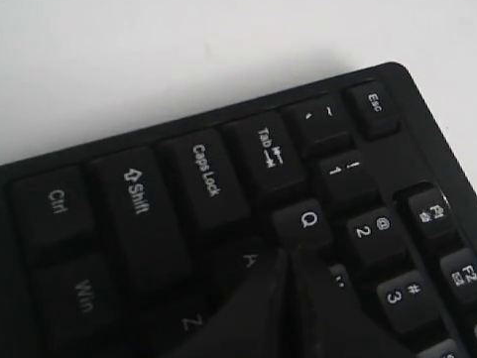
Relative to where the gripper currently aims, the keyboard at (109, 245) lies 4.5 centimeters left and 1.3 centimeters up.
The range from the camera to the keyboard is 12.4 centimeters.
